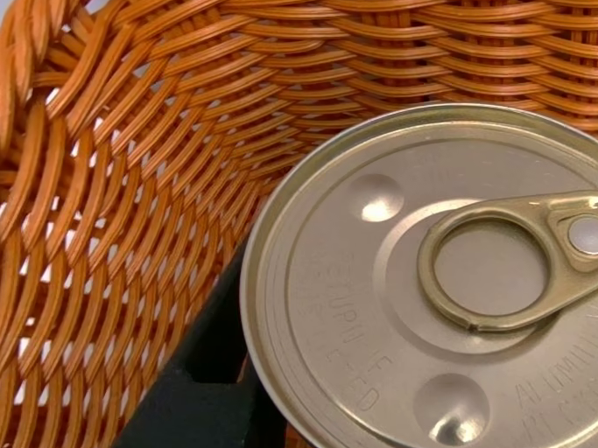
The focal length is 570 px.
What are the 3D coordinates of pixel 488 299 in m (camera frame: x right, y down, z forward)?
(0.026, 0.010, 0.074)

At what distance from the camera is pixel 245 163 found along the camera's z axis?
198 millimetres

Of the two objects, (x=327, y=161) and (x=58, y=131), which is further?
(x=58, y=131)

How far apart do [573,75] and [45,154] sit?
0.132 m

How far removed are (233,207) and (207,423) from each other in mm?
127

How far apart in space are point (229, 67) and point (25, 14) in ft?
0.162

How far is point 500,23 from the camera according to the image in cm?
14.2

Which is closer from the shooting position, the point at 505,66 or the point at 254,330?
the point at 254,330

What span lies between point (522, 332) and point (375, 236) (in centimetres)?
2.6

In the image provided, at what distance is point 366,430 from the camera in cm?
6.9

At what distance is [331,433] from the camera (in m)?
0.070

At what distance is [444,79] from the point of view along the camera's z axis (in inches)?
6.17

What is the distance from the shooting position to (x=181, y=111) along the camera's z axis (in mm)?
173

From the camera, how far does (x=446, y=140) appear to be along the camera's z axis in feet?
0.303

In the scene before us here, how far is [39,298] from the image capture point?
142 mm

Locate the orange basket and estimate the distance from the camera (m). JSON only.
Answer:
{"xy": [98, 133], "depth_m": 0.154}

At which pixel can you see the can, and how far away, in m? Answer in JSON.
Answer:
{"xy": [475, 300], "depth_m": 0.074}

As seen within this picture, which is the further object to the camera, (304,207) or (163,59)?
(163,59)

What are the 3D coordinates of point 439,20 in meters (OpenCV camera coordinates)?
(0.037, -0.053, 0.145)
